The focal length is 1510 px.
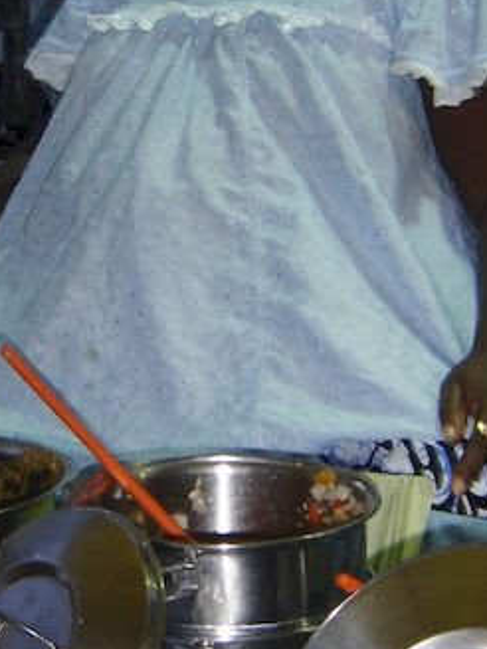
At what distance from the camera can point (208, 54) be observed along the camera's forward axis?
2.37 m

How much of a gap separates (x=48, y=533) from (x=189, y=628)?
0.16 m

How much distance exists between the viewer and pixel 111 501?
5.50ft

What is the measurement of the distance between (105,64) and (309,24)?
39 cm

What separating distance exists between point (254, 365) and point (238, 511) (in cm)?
49

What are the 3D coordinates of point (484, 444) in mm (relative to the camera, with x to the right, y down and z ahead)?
(326, 163, 2085)

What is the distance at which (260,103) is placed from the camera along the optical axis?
90.5 inches

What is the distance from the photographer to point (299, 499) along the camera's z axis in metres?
1.75

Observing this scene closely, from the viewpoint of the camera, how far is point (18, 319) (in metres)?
2.45

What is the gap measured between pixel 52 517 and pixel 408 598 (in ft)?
1.21

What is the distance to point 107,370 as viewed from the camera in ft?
7.67

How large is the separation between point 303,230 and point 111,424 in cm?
42

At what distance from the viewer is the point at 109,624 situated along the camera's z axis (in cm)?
133

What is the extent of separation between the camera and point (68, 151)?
8.20ft

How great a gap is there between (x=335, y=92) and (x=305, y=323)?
14.0 inches

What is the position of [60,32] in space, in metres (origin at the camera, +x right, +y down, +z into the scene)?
(-0.32, -0.51, 2.59)

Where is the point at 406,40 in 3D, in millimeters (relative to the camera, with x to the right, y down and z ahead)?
(239, -418, 2238)

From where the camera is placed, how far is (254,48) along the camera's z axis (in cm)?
233
